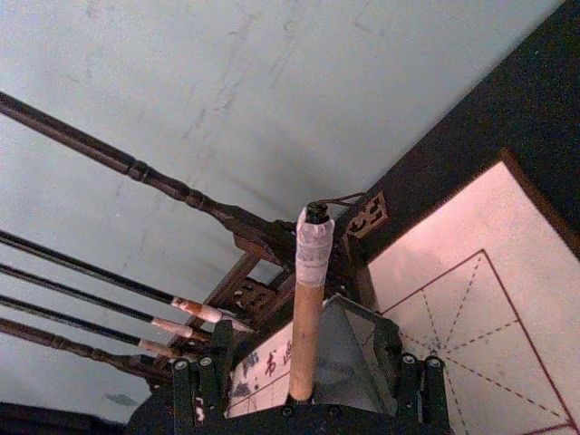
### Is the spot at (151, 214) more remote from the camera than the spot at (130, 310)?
yep

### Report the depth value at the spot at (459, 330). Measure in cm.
21.5cm

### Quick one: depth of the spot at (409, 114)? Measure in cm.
32.2cm

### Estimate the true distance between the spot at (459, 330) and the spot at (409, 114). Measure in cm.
19.4cm

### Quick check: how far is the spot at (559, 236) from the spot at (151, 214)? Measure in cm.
37.5cm

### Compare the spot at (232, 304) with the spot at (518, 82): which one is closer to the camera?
the spot at (518, 82)

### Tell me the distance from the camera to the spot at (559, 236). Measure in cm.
18.7cm

